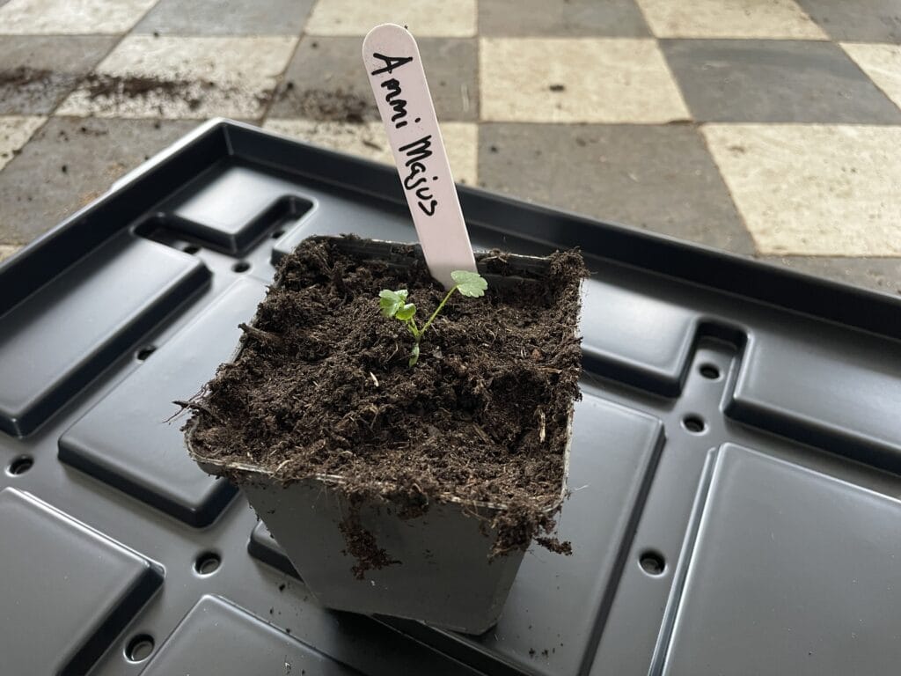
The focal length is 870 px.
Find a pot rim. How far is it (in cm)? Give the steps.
Location: (339, 479)
Edge pixels: (190, 424), (574, 403)
Span in pixels = sqrt((574 - 190)**2 + (424 - 403)**2) = 385 px
True span ~ 9.4 cm
Distance = focal length * true span / span in pixels = 870 * 9.4 / 385 = 21.2 cm
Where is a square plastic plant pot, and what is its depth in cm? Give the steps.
Location: (410, 547)
Edge pixels: (191, 427), (508, 592)
Span in pixels = sqrt((508 - 191)**2 + (592 - 427)**2) = 357 px
True span ~ 9.5 cm
Distance = focal length * true span / span in pixels = 870 * 9.5 / 357 = 23.2 cm
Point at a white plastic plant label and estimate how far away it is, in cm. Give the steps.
Location: (417, 148)
Edge pixels: (383, 24), (453, 283)
Span in pixels = sqrt((453 - 383)**2 + (283 - 24)**2) = 268 px
True span ~ 7.7 cm
Distance = focal length * true span / span in pixels = 870 * 7.7 / 268 = 25.0 cm
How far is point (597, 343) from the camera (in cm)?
35.3
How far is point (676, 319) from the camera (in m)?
0.361
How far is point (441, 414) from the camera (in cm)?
23.9
